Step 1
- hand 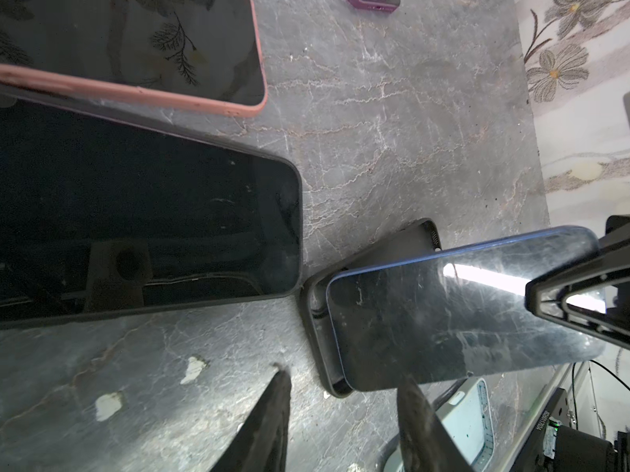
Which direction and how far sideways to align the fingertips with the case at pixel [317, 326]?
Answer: 1.5 centimeters left
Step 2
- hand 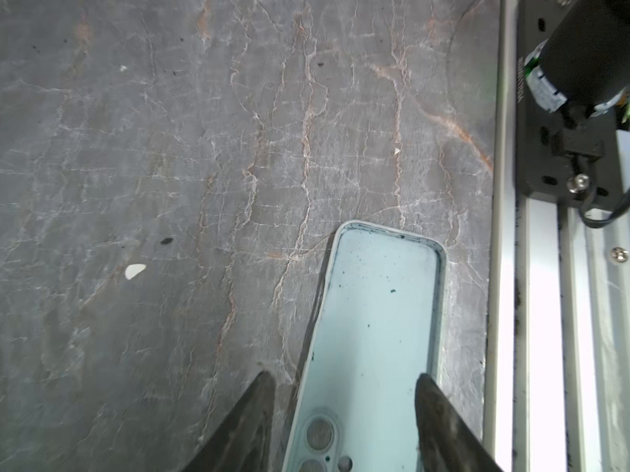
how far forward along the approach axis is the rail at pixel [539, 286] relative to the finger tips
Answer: 7.5 centimeters
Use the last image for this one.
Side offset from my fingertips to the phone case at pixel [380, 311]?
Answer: 2.3 centimeters right
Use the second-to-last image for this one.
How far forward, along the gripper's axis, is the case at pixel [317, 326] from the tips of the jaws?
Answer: 5.7 centimeters
